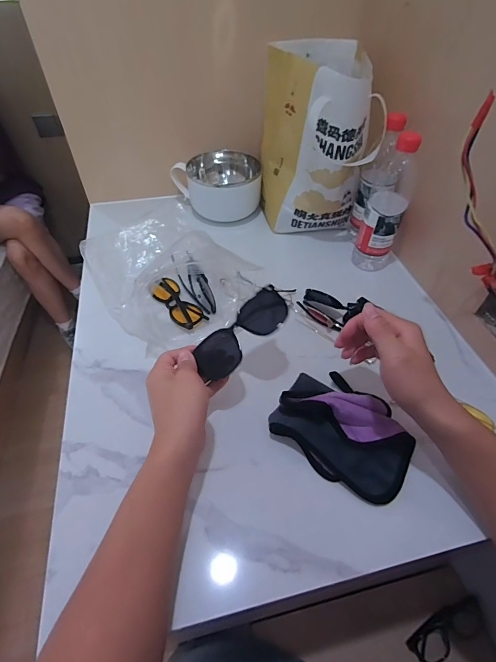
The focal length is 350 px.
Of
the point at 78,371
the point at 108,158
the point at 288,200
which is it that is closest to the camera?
the point at 78,371

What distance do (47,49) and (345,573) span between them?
2.873ft

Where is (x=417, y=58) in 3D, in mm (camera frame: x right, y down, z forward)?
(256, -412, 531)

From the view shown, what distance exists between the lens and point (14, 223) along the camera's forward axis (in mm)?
1345

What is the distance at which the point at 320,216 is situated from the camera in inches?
26.88

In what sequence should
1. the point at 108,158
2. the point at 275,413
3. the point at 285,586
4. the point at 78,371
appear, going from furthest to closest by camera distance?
1. the point at 108,158
2. the point at 78,371
3. the point at 275,413
4. the point at 285,586

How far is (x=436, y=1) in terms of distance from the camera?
0.481 metres

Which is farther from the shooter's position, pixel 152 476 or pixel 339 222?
pixel 339 222

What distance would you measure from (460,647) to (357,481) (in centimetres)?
48.9

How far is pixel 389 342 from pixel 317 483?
186 millimetres

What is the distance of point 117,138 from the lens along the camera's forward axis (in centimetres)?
74.3

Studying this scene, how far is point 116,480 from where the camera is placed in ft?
1.328

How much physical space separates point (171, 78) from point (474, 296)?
679 mm

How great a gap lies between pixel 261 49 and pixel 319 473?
2.448ft

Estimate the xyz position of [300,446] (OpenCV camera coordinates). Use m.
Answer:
(0.064, 0.142, 0.430)

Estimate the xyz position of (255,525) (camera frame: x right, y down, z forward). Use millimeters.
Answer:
(8, 208, 377)

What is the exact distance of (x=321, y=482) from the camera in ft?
1.346

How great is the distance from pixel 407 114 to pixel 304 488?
57.9 centimetres

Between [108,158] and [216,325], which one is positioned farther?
[108,158]

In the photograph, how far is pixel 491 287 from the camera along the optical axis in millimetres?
464

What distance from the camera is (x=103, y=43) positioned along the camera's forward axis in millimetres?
621

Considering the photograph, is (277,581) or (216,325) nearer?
(277,581)

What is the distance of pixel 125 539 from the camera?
0.967 feet
